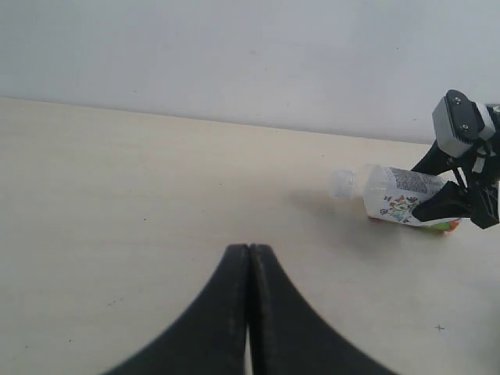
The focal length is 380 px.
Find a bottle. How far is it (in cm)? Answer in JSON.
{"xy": [391, 191], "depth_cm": 47.7}
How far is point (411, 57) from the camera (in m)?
0.632
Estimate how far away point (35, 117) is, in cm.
54.8
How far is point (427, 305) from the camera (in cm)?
41.6
